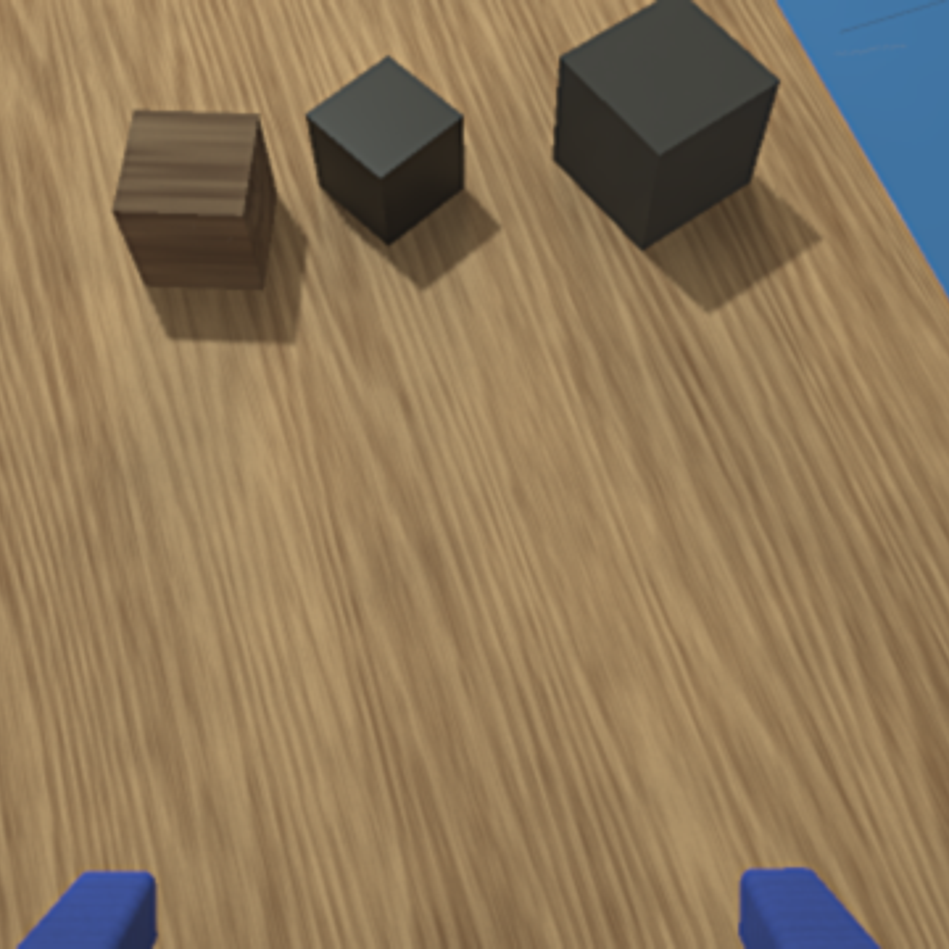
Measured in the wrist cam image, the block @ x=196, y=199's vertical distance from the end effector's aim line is 3.8 inches up.
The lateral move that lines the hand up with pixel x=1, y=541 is 3.9 inches to the left.
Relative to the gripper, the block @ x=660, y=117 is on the right.
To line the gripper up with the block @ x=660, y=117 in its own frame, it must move 4.5 inches up.
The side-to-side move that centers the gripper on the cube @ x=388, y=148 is 0.6 inches to the left.
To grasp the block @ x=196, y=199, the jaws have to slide left.
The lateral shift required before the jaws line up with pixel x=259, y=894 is 1.5 inches to the left.
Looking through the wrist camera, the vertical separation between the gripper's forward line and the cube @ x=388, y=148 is 4.3 inches up.
